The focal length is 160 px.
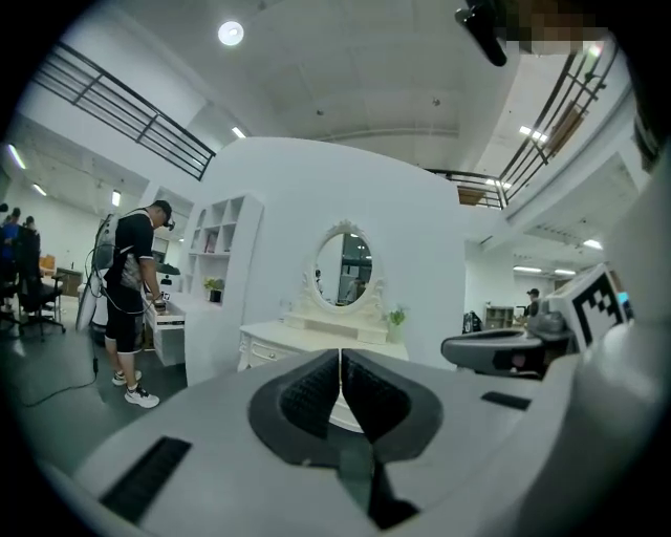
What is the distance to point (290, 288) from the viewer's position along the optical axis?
50.24 inches

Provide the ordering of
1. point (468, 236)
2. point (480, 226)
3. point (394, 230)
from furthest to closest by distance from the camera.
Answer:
point (468, 236) > point (480, 226) > point (394, 230)

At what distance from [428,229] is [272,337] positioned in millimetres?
1258

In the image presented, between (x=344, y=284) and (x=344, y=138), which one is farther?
(x=344, y=138)

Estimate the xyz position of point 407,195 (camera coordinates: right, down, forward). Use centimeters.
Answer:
(57.0, -59.2, 113.7)

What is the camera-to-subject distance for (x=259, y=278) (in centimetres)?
140.9

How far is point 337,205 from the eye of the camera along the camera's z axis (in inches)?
51.04

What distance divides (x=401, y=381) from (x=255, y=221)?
1.771 m

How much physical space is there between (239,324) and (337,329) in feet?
3.331

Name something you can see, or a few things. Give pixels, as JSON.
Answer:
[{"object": "white table", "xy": [167, 315]}]

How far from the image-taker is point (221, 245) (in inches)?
54.37

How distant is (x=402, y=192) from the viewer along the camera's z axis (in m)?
1.154

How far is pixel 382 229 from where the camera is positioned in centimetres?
114.0

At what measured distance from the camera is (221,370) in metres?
1.109

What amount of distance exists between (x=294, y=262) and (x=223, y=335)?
3.060 feet

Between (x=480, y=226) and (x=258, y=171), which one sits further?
(x=480, y=226)

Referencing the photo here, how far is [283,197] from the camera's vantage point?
1.512m

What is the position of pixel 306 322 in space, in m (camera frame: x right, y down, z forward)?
(-0.210, 0.381, 1.075)
